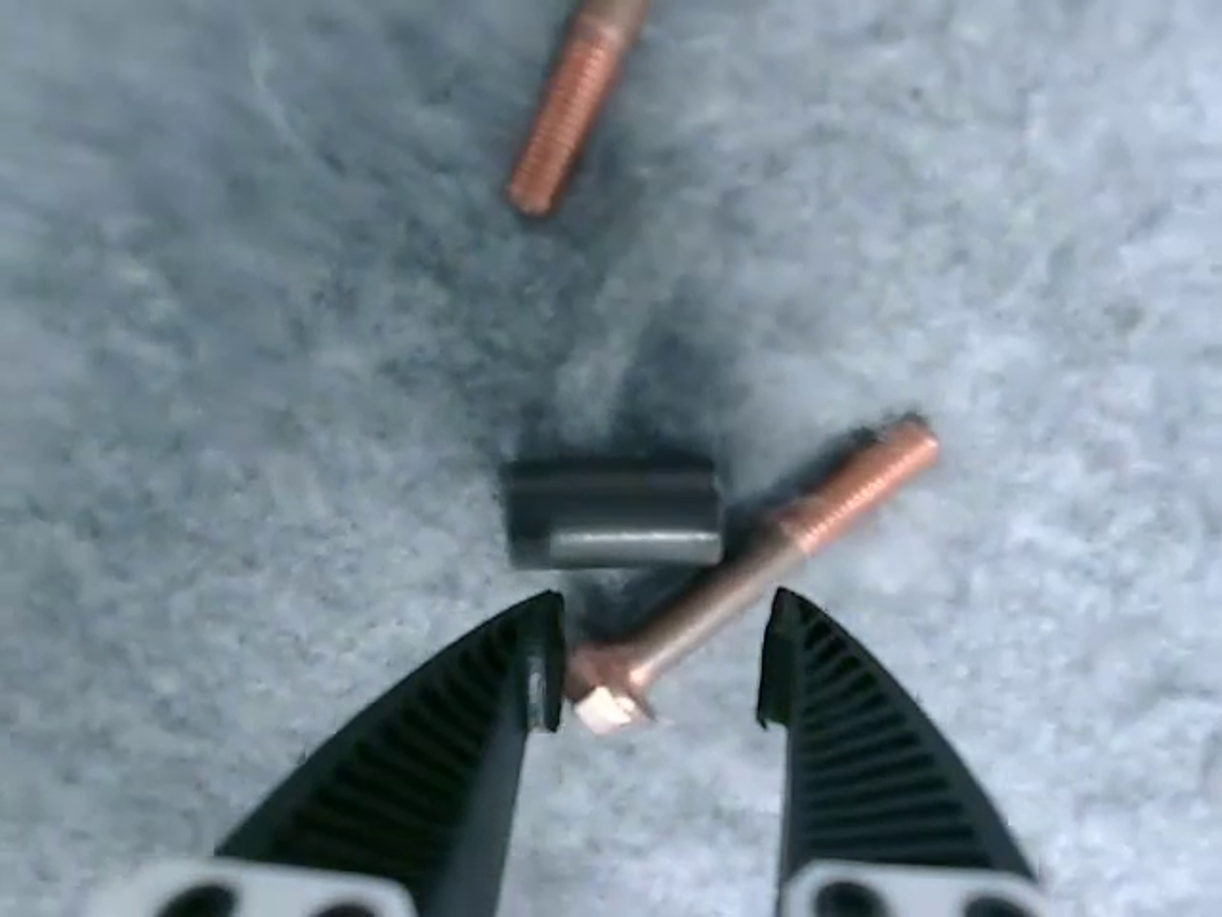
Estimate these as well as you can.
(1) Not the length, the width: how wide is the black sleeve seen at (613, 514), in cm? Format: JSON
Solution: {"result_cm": 1.7}
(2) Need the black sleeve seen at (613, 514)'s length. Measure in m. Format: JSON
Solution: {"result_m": 0.034}
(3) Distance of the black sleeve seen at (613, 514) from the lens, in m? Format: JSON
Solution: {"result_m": 0.131}
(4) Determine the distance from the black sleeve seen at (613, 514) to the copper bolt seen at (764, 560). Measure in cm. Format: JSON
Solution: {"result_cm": 2.7}
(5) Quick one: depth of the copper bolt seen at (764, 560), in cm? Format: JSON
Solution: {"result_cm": 13.9}
